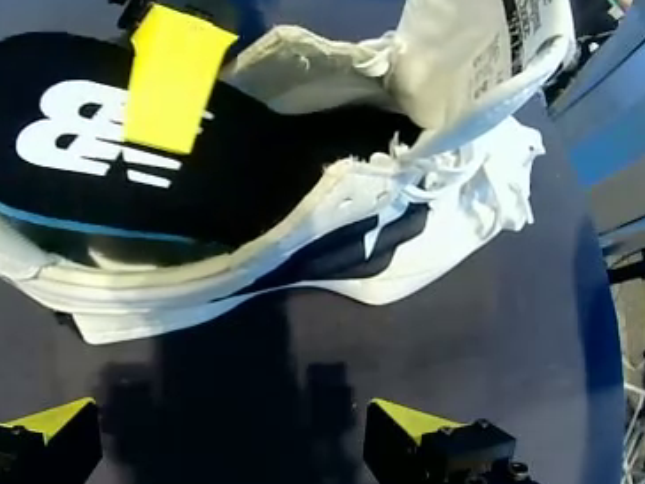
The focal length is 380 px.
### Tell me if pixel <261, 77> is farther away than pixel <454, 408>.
No.

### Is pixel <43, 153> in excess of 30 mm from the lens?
Yes.

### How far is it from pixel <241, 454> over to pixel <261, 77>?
176 mm.

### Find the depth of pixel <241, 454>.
168 mm.

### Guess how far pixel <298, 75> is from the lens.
127 mm.

